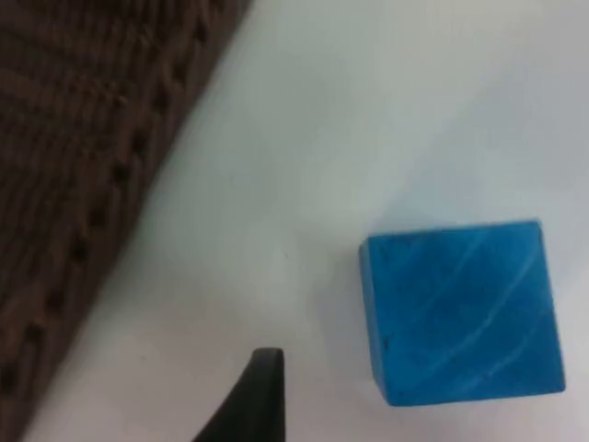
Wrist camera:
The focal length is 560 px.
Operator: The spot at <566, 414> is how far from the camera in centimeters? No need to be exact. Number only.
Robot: 19
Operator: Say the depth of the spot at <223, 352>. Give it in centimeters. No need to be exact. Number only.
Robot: 20
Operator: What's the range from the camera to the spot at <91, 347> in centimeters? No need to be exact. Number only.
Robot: 20
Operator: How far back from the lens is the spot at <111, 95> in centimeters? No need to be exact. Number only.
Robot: 20
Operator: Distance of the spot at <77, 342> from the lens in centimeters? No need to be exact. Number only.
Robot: 20
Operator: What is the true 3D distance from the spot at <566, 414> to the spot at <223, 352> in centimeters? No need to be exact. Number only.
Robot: 12
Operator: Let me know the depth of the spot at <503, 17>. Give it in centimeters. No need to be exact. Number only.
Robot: 21
